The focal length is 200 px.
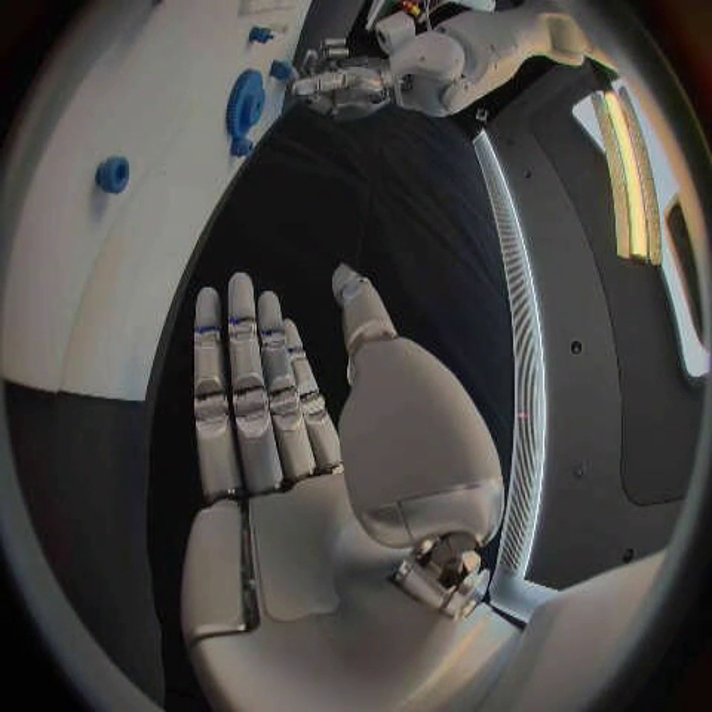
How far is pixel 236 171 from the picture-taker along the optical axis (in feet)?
0.605

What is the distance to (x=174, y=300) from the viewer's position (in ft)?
0.501

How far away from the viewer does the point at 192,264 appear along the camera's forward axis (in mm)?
163

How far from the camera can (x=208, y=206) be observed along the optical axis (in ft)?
0.515

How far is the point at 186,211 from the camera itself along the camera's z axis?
0.402 ft

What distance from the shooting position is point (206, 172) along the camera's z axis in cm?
12.7
